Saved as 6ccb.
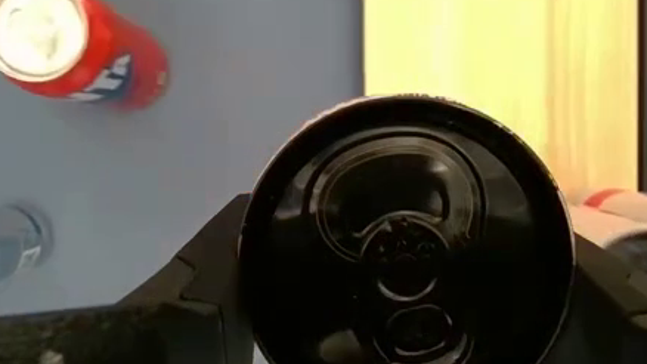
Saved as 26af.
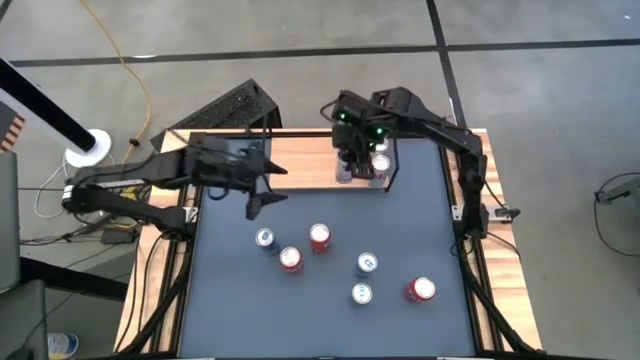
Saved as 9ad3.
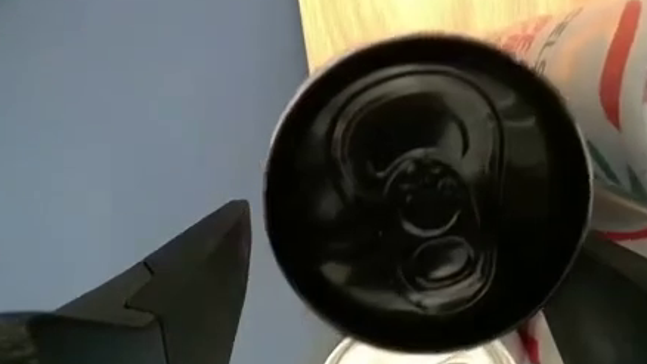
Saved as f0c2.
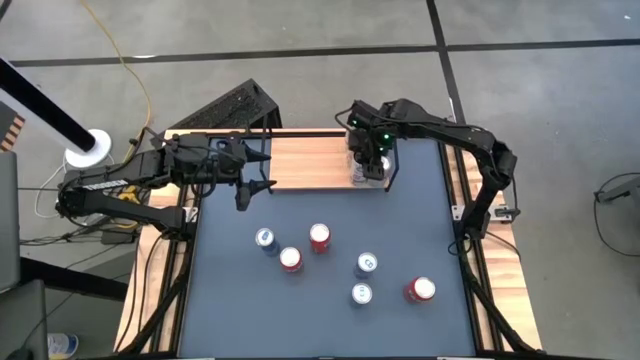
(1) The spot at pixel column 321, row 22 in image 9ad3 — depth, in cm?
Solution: 22.4
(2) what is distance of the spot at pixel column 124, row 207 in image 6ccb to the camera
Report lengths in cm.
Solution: 38.2
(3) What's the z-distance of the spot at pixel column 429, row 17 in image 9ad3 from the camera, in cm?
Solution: 22.1
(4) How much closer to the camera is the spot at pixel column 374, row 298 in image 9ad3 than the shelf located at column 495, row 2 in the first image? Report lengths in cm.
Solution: 23.5
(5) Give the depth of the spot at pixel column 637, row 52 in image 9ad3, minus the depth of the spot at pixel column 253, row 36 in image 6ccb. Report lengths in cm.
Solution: -28.4
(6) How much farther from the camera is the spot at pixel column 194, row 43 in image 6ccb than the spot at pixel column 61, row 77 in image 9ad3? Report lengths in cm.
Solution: 9.4
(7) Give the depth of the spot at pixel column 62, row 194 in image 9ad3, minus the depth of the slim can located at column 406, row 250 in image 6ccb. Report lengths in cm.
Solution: 20.7
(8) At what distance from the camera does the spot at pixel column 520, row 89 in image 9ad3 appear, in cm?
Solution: 8.1
